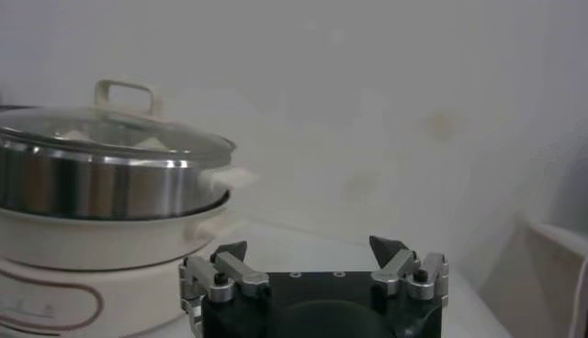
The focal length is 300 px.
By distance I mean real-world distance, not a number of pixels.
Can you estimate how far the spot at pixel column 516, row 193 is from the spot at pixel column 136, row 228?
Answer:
77.0 cm
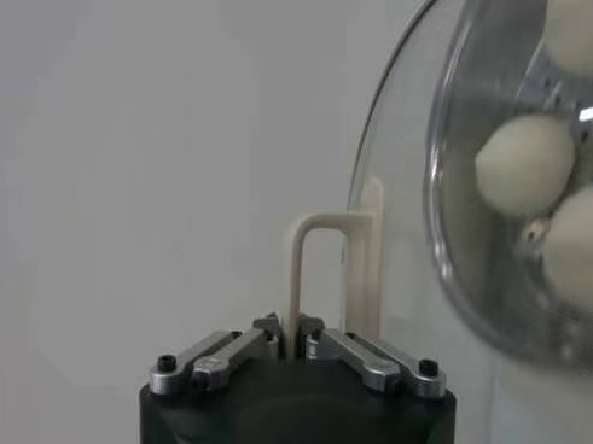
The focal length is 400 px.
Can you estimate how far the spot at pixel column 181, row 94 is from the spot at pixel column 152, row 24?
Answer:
10.8 cm
